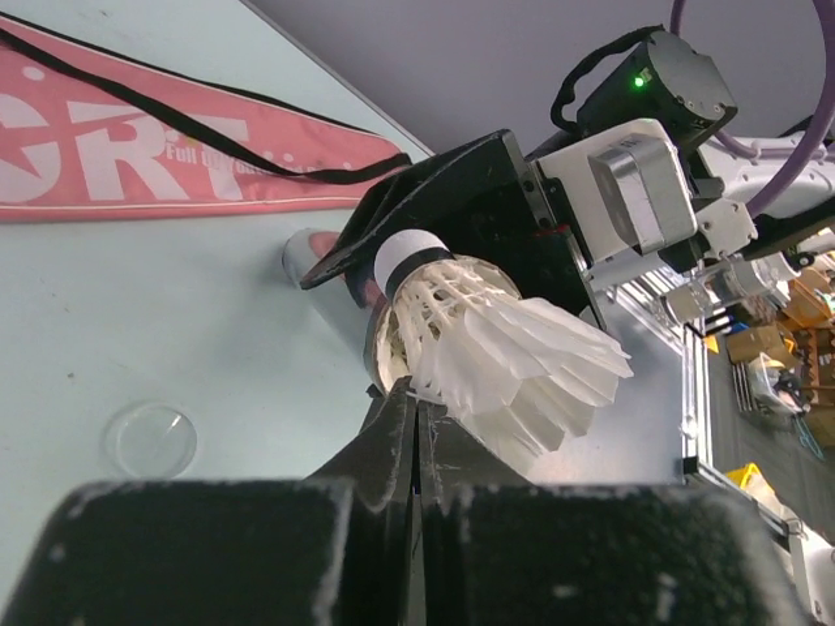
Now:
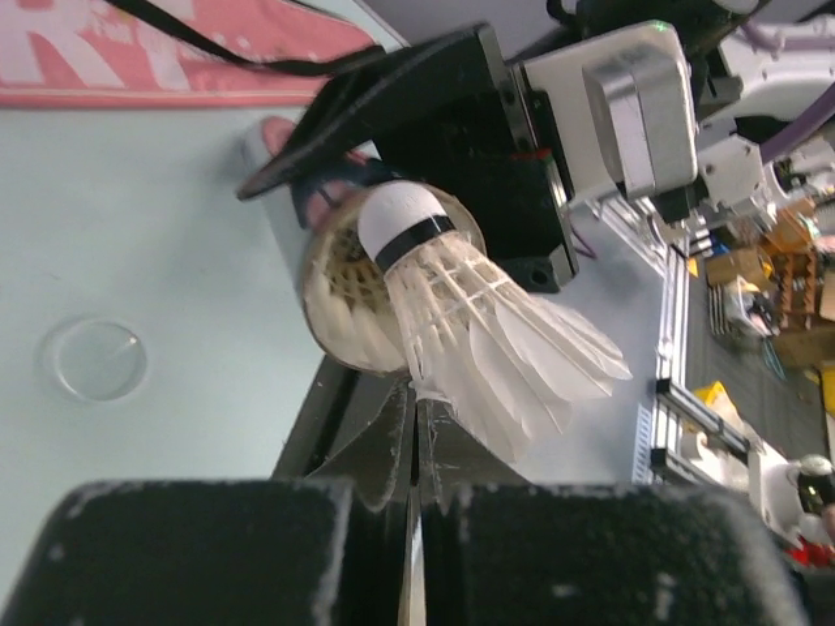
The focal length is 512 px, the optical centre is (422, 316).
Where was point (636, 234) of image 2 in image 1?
[650, 314]
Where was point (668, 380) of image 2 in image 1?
[695, 458]
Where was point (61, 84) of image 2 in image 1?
[139, 200]
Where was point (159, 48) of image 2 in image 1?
[219, 166]
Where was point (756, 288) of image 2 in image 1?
[780, 364]
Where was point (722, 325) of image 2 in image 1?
[749, 402]
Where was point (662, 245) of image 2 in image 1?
[677, 325]
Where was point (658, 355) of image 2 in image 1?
[682, 433]
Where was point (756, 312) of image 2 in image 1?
[783, 389]
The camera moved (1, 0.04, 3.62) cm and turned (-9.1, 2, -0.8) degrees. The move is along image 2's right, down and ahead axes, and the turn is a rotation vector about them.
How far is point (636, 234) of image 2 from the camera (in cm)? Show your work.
Match in image 1: (650, 314)
Lens distortion: small
Without the rotation = (650, 314) rotated by (9.1, -2, 0.8) degrees = (632, 236)
Parallax in x = 632 - 636 = -4 px, too small to triangulate
Estimated depth ~ 93.8 cm
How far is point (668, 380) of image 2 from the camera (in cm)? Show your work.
Match in image 1: (695, 458)
Lens distortion: small
Without the rotation = (695, 458) rotated by (9.1, -2, 0.8) degrees = (663, 375)
Parallax in x = 663 - 668 = -5 px, too small to triangulate
Estimated depth ~ 83.7 cm
